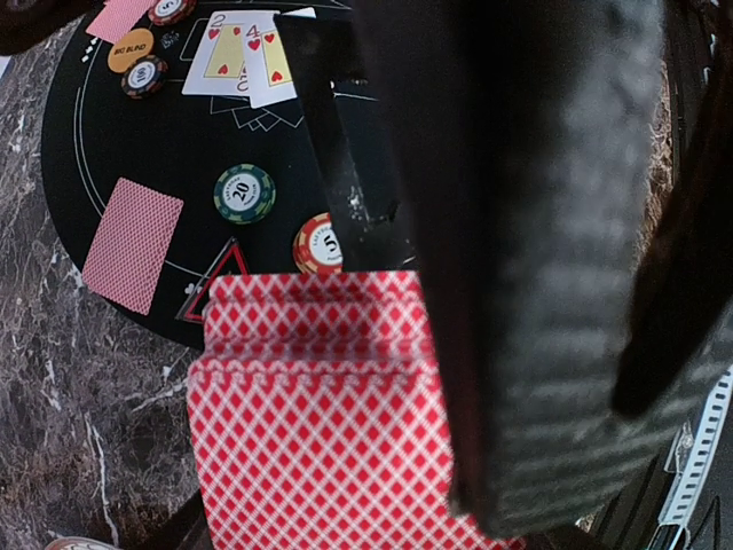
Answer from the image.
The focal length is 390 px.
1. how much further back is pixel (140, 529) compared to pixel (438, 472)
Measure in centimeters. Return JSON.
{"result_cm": 18.8}
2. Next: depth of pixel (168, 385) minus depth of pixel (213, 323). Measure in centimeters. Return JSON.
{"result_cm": 18.4}
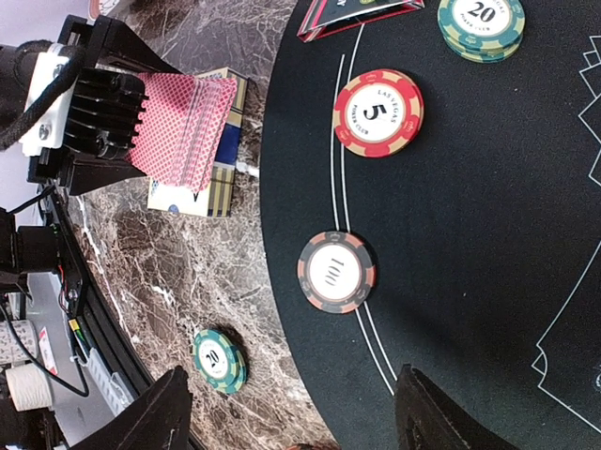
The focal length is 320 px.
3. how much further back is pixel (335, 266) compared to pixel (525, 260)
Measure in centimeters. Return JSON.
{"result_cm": 4.3}
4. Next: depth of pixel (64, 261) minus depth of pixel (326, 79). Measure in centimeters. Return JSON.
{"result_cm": 18.4}
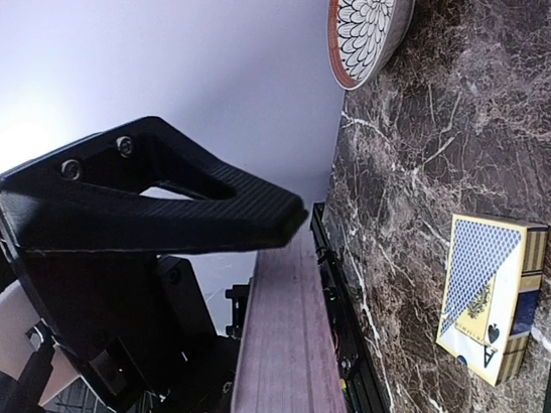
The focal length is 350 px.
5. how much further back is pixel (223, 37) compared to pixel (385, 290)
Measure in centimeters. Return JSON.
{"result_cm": 11.2}
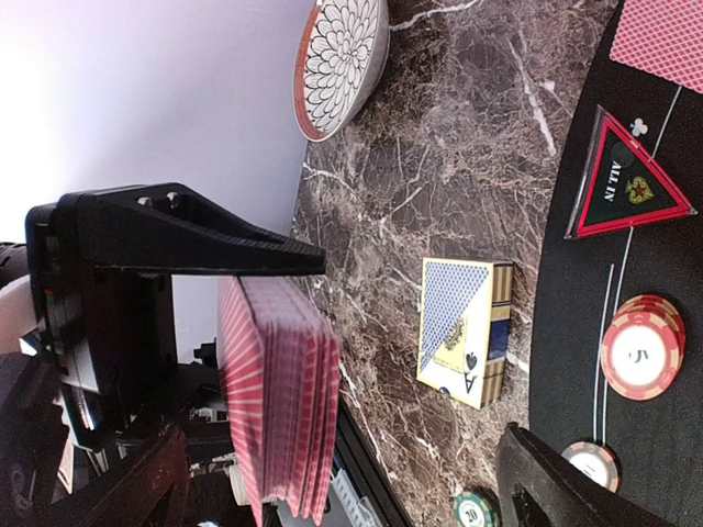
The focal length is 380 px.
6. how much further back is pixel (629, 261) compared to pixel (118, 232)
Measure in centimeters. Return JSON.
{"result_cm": 4.4}
